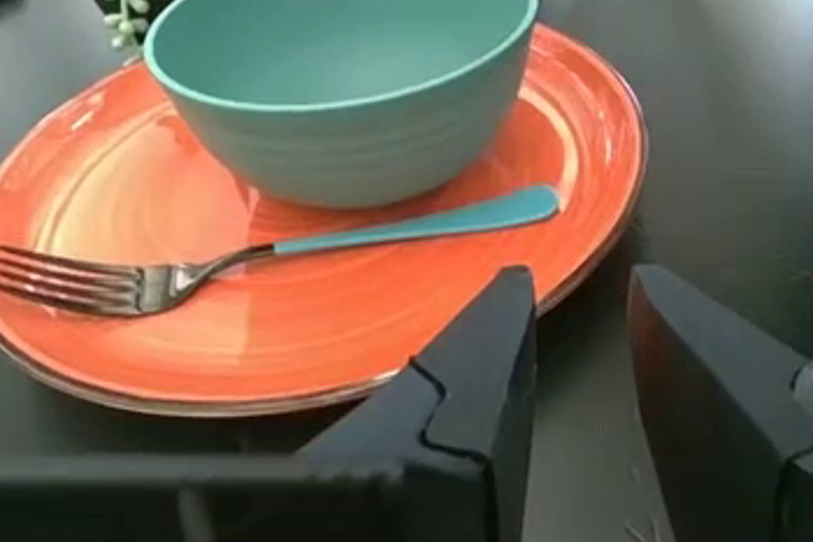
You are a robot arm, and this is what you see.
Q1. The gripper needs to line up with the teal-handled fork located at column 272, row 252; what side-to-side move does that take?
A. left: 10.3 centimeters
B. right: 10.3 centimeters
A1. A

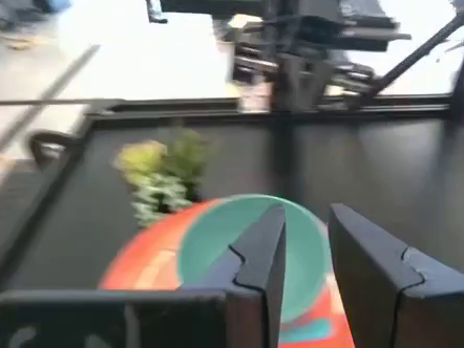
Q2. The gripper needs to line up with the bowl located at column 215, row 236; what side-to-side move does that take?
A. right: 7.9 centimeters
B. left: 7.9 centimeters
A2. B

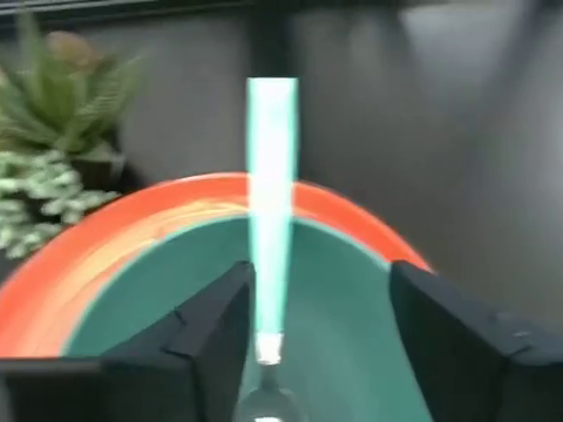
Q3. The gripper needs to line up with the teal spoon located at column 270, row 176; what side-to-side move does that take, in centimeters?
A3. left: 1.9 centimeters

